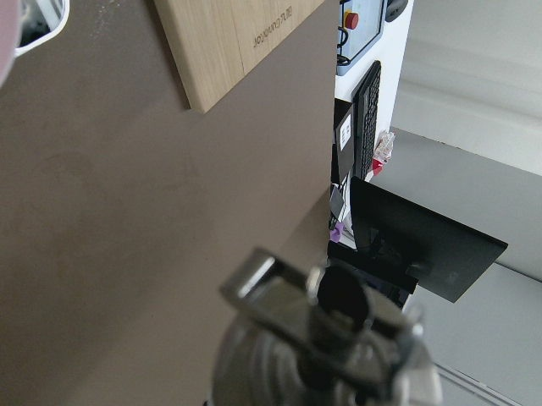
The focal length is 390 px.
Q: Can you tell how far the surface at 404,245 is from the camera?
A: The camera is 94.2 centimetres from the surface at 404,245.
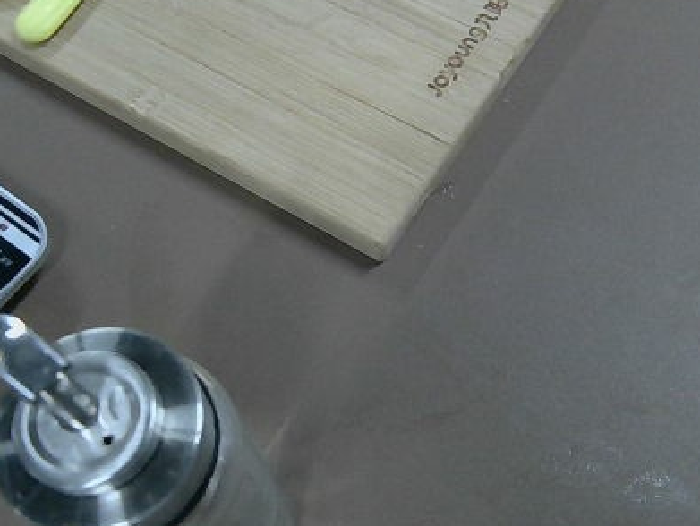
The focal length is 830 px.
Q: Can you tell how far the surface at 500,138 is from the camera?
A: The camera is 41.6 centimetres from the surface at 500,138.
